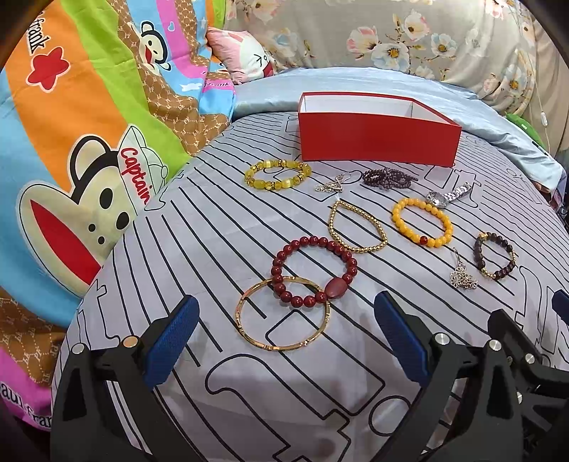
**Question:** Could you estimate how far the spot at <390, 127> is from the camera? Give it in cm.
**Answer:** About 22.2 cm

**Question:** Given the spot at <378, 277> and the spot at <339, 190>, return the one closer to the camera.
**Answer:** The spot at <378, 277>

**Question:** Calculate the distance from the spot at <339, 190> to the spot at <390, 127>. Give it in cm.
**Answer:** About 10.9 cm

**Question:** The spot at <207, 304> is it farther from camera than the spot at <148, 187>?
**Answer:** No

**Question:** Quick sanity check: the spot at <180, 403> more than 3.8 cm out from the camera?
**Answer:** Yes

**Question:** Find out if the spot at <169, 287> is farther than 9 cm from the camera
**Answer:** Yes

